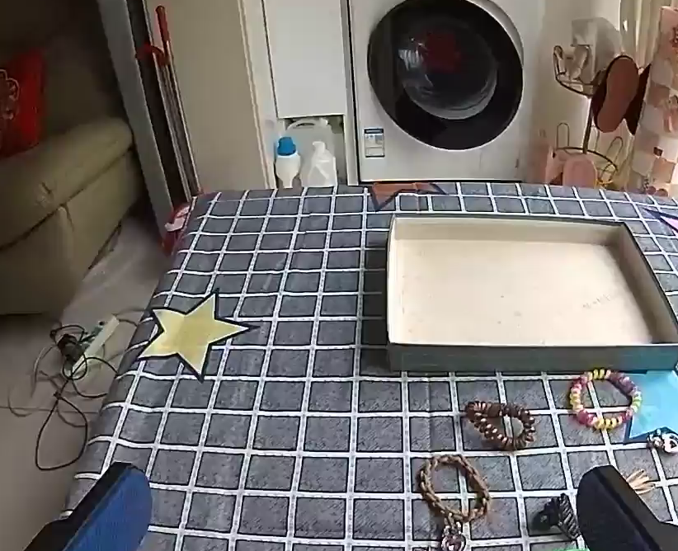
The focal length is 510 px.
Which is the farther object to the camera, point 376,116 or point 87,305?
point 376,116

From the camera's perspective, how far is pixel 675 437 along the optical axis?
34.8 centimetres

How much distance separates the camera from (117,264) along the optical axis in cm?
155.2

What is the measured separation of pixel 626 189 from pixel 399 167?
755mm

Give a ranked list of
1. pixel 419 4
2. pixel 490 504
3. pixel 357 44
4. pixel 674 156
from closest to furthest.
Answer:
pixel 490 504
pixel 674 156
pixel 419 4
pixel 357 44

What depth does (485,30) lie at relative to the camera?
127.4 cm

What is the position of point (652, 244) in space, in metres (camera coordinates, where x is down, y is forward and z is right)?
(-0.048, 0.565, 0.399)

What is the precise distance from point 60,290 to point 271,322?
0.948 metres

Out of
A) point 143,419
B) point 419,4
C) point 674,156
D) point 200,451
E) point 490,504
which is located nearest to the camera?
point 490,504

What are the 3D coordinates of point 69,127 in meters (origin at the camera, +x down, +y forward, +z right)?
(-0.450, 1.312, -0.793)

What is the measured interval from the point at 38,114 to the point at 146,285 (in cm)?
68.4

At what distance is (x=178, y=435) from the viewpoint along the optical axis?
408 millimetres

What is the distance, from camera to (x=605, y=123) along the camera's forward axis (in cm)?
128.0

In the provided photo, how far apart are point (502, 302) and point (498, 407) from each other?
13.7cm

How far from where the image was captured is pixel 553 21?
4.426 feet

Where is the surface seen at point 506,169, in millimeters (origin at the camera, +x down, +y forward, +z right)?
(-373, 1668, 574)

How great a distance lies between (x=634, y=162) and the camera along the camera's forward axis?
1187 millimetres

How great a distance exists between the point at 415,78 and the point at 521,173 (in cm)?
51.9

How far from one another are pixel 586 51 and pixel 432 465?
1.390 meters

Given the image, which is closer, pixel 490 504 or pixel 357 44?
pixel 490 504

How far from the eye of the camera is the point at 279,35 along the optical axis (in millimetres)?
1468

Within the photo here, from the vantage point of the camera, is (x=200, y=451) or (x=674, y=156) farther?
(x=674, y=156)

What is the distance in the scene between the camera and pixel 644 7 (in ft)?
3.852
